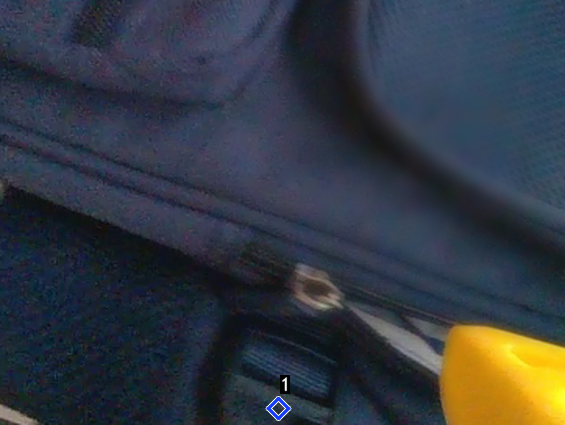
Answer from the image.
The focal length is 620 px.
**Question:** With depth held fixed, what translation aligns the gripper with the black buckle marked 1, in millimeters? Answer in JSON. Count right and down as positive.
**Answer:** {"right_mm": 17, "down_mm": 59}

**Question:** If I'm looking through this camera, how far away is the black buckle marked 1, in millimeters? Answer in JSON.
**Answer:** {"result_mm": 155}

